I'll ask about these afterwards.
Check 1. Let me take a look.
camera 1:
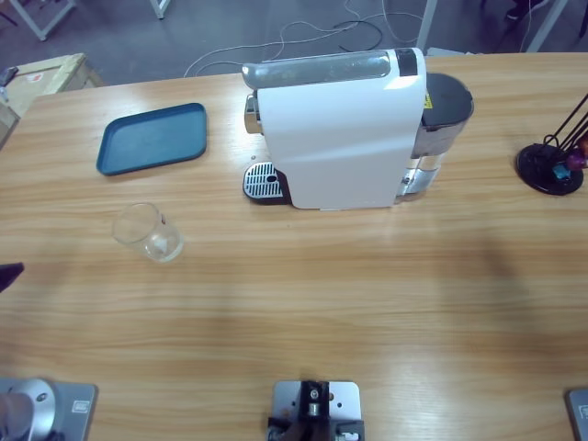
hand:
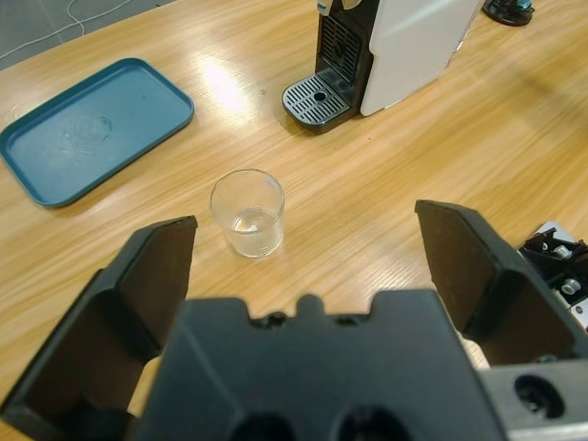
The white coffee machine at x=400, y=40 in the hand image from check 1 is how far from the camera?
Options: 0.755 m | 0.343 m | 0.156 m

0.343 m

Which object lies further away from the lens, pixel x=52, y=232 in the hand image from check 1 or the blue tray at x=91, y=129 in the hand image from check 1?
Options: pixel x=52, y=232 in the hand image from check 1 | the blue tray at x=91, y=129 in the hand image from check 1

the blue tray at x=91, y=129 in the hand image from check 1

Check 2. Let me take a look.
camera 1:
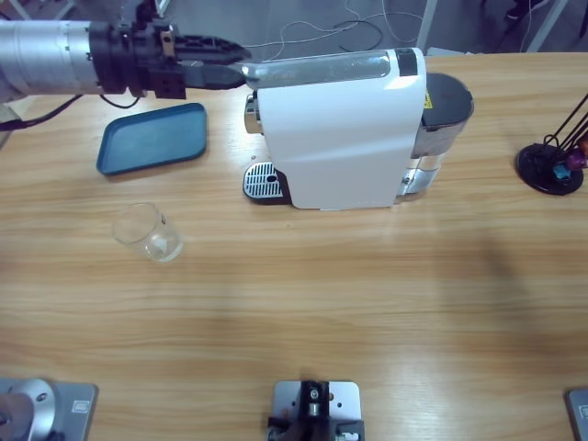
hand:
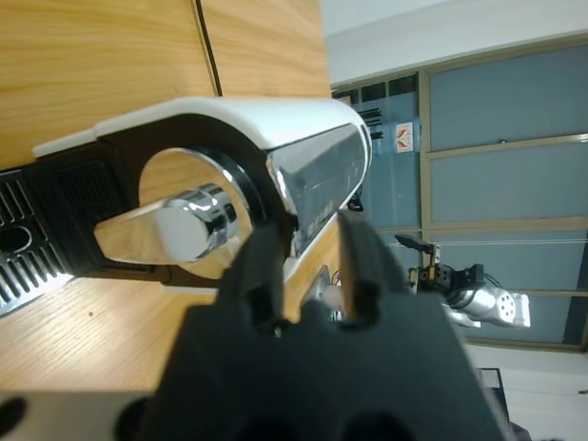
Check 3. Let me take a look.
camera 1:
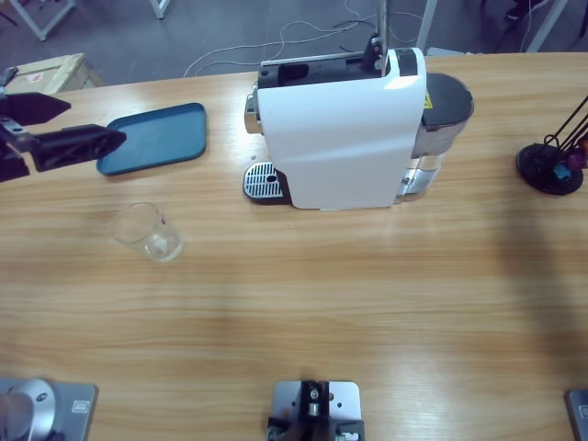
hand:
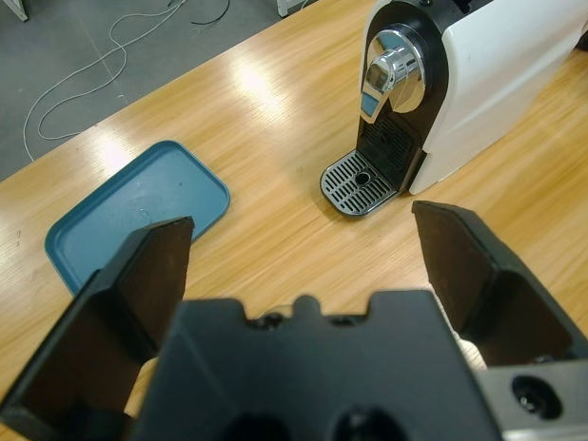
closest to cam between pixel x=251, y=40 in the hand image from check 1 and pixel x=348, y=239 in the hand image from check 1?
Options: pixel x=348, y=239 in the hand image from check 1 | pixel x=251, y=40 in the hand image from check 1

pixel x=348, y=239 in the hand image from check 1

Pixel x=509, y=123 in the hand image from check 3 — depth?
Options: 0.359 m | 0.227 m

0.359 m

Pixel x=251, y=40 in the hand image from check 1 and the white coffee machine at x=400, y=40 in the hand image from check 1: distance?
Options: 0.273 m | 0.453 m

0.273 m

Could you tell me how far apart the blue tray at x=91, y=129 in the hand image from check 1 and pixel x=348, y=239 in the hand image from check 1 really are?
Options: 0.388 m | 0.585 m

0.388 m

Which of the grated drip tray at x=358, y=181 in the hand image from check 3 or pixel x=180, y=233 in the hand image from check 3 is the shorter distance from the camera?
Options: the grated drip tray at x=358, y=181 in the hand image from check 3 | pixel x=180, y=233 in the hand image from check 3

pixel x=180, y=233 in the hand image from check 3

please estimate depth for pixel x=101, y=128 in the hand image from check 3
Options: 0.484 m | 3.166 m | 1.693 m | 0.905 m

0.484 m

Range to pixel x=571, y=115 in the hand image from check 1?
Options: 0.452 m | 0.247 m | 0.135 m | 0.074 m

0.452 m

